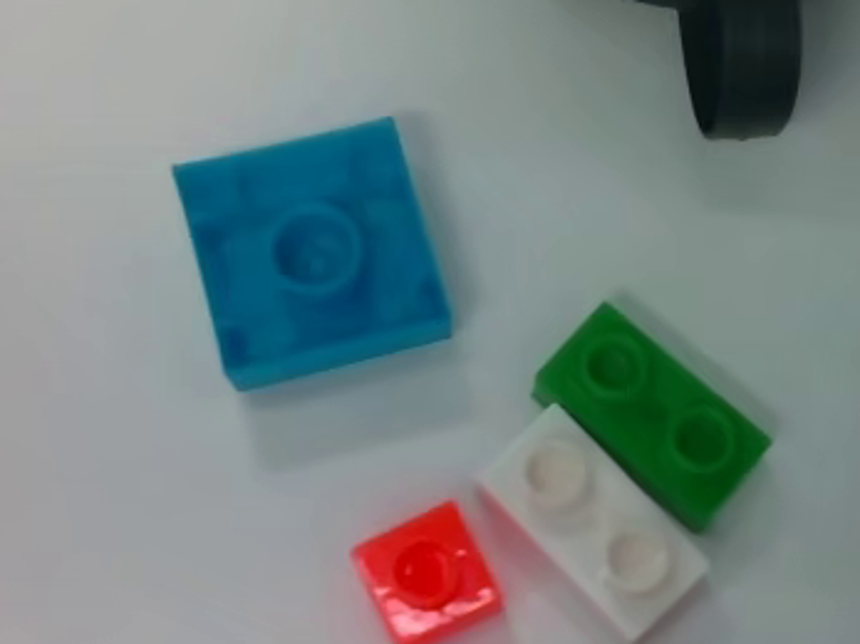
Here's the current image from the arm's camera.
Q1. Find the true width of the small red cube at (x=432, y=588). Tell me briefly.
A1. Side to side, the width of the small red cube at (x=432, y=588) is about 15 millimeters.

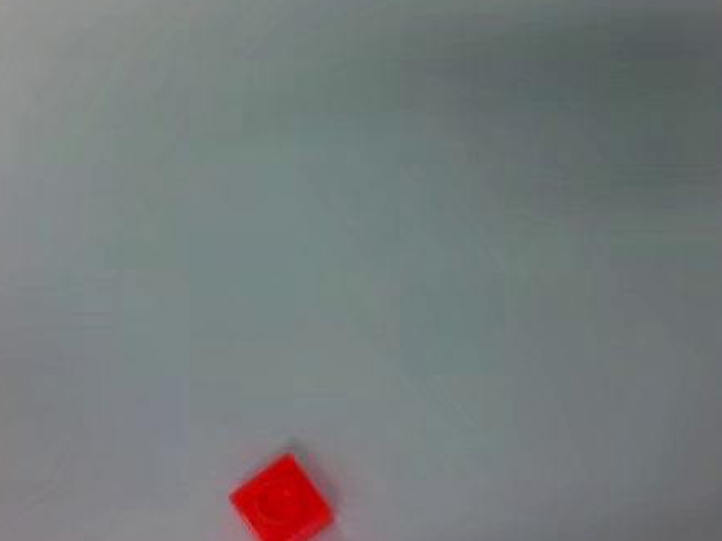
Q2. Find the true width of the red block at (x=285, y=510). Tell me briefly.
A2. Side to side, the width of the red block at (x=285, y=510) is about 15 millimeters.

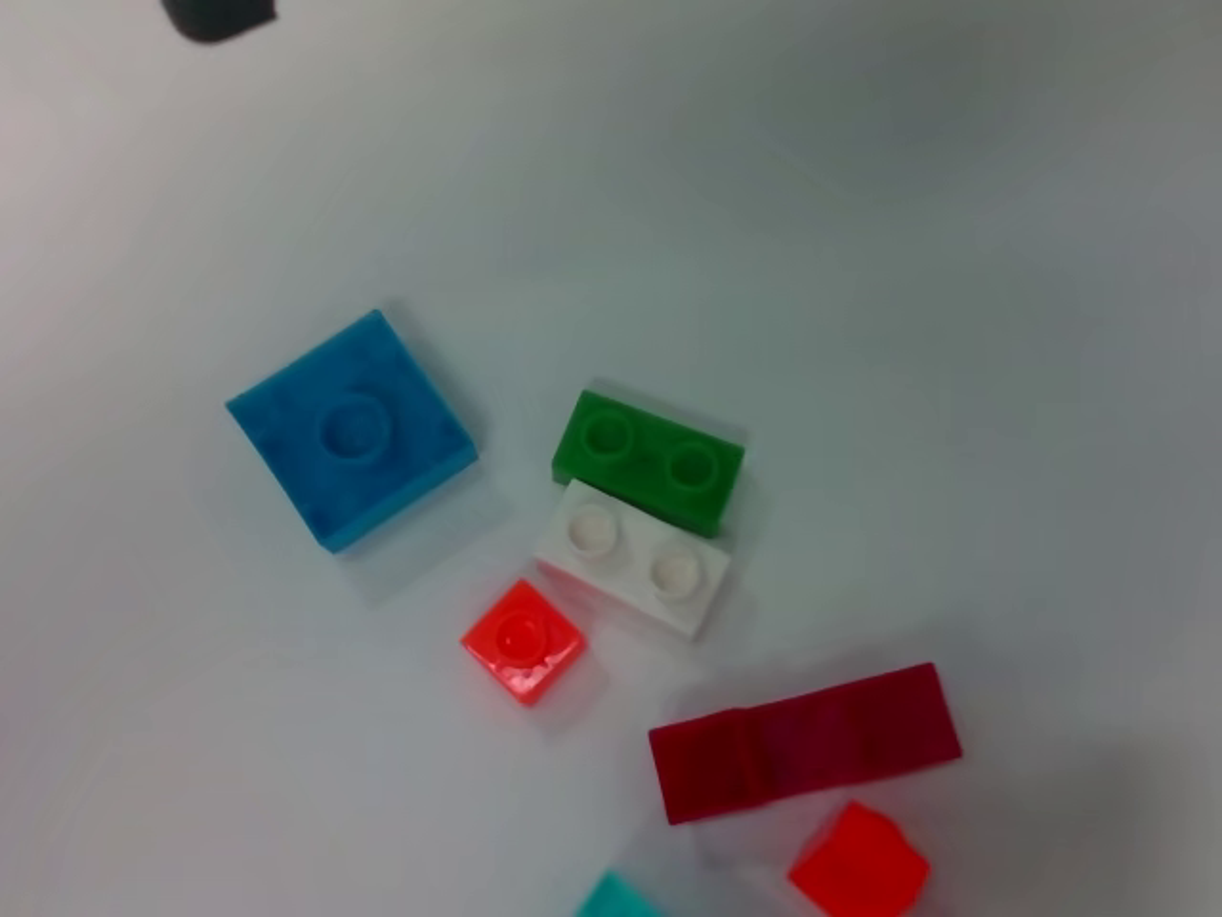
Q3. Find the true width of the green block at (x=663, y=467). Tell me briefly.
A3. Side to side, the width of the green block at (x=663, y=467) is about 16 millimeters.

